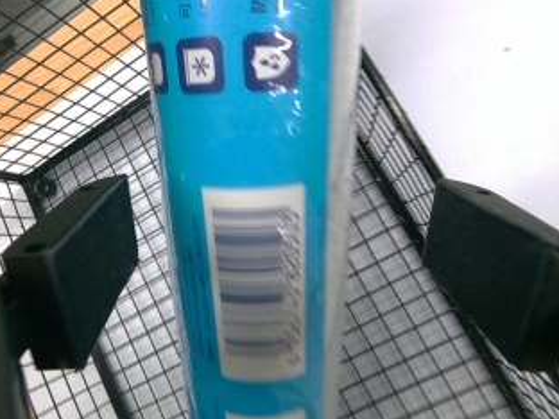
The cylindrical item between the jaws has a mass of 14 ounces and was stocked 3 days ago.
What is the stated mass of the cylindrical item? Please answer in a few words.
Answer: 14 ounces
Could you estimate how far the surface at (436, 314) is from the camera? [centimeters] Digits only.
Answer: 20.7
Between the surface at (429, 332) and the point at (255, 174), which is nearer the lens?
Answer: point at (255, 174)
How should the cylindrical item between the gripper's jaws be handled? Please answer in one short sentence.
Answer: Grasp it evenly from both sides with gentle pressure to avoid crushing it.
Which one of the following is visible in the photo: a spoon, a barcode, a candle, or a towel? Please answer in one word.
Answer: Barcode
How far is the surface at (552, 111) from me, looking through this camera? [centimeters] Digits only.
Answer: 20.4
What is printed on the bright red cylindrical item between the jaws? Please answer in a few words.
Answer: The item is blue, not red; it bears a barcode and icons.
